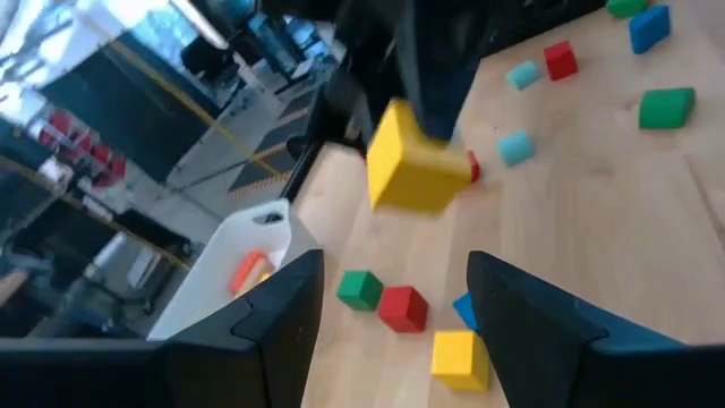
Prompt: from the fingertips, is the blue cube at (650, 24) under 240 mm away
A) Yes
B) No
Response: B)

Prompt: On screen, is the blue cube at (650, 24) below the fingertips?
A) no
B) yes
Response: A)

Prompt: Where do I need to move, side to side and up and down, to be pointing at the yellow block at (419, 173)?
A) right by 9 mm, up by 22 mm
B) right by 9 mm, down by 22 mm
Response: A)

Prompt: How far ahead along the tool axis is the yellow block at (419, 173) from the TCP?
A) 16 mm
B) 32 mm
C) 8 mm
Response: B)

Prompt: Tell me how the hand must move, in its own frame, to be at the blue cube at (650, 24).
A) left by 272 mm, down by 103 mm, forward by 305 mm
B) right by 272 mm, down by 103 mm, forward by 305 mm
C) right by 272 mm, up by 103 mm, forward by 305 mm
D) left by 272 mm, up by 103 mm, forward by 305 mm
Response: C)

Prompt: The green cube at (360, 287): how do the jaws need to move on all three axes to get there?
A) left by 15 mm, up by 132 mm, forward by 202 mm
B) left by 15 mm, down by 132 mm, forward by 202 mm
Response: B)

